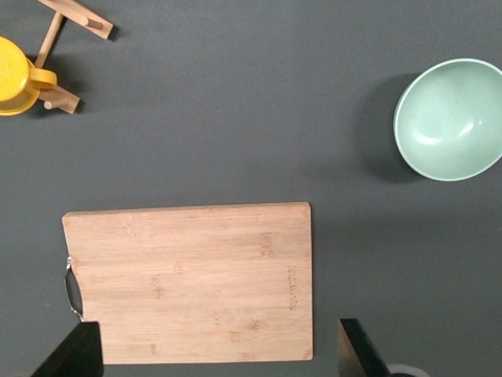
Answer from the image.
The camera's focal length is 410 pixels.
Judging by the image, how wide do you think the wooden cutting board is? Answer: It's about 32.4 cm across.
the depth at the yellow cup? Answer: The camera is 40.6 cm from the yellow cup.
